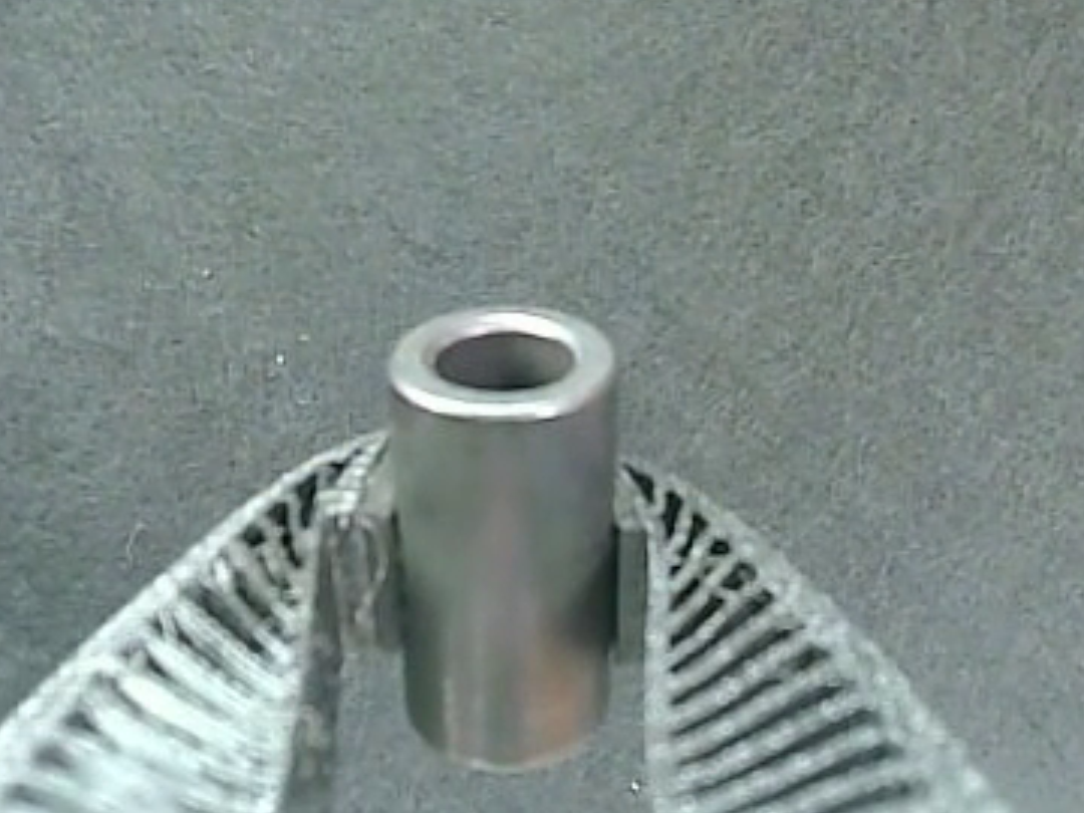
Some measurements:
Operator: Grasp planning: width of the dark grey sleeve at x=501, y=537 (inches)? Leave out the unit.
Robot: 0.8
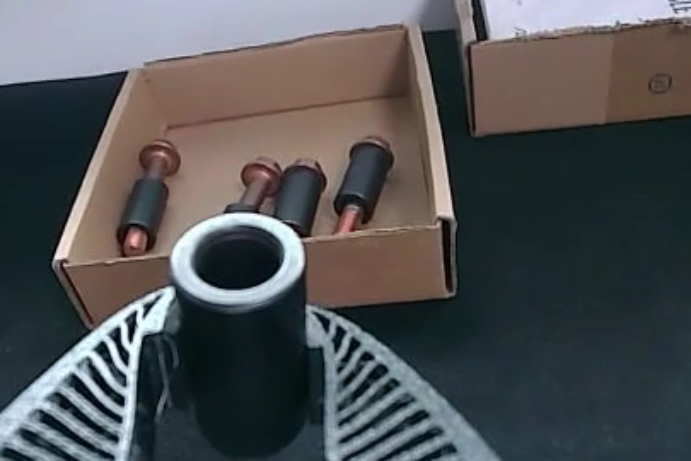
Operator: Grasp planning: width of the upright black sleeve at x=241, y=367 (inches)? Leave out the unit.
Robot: 0.8
